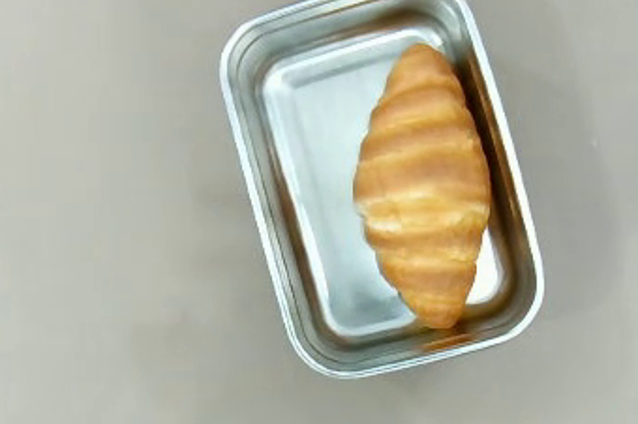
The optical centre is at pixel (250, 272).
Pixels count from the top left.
Could you estimate the x, y, z coordinates of the croissant relative to the camera? I'd like them in metres, and the axes are x right, y up, z backward.
(0.083, 0.040, -0.322)
